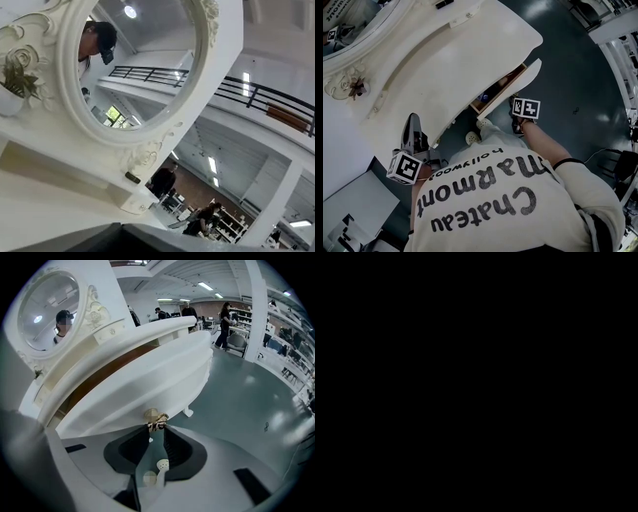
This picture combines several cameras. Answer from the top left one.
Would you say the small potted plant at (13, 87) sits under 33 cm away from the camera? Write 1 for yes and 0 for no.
1
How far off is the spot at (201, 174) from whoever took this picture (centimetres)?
504 cm.
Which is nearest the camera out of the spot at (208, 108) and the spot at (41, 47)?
The spot at (41, 47).
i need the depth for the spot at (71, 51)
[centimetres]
25 cm.
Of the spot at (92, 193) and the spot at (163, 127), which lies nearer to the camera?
The spot at (92, 193).
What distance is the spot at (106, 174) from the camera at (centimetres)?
33 cm.
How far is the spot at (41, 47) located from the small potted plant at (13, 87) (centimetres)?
11 cm.
